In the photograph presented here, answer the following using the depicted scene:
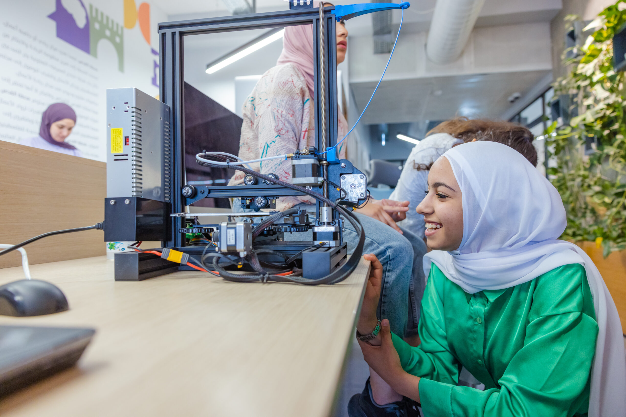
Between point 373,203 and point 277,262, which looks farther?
point 373,203

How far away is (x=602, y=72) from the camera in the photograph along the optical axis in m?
2.35

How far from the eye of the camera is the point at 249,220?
26.9 inches

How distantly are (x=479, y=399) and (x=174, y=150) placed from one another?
0.73m

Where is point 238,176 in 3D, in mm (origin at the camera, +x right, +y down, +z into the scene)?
(-213, -92, 1029)

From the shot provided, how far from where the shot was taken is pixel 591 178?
2887mm

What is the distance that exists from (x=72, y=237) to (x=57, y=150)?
1.82 m

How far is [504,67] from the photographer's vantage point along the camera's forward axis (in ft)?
14.5

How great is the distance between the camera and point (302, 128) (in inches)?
40.6

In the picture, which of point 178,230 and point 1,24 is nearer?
point 178,230

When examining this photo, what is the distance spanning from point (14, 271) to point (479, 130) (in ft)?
5.33

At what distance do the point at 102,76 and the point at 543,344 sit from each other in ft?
10.8

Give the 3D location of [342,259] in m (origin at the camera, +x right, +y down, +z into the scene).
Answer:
(0.05, 0.09, 0.63)

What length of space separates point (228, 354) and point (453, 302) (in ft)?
2.32

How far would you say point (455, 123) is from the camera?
5.46 ft

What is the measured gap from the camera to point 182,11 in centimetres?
383

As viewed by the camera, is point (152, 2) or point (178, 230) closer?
point (178, 230)

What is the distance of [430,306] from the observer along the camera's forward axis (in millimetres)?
875

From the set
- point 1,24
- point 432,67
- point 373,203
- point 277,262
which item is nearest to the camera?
point 277,262

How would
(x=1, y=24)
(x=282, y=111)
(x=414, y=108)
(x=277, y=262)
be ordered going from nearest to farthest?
(x=277, y=262) → (x=282, y=111) → (x=1, y=24) → (x=414, y=108)

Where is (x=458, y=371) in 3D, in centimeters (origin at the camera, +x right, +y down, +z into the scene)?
(35, 39, 87)

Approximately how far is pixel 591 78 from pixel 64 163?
10.3ft

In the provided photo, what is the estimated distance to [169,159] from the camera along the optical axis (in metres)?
0.72
